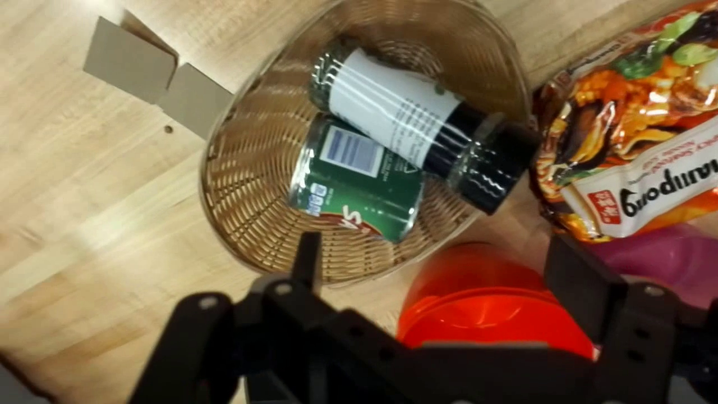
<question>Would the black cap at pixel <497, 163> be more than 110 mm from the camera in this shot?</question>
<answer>Yes</answer>
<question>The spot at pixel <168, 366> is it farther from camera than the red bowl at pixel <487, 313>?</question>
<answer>No</answer>
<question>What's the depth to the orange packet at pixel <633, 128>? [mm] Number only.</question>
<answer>235</answer>
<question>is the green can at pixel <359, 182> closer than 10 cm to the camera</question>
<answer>No</answer>
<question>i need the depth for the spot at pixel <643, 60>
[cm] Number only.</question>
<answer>22.2</answer>
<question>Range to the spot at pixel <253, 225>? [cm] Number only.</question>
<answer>29.9</answer>
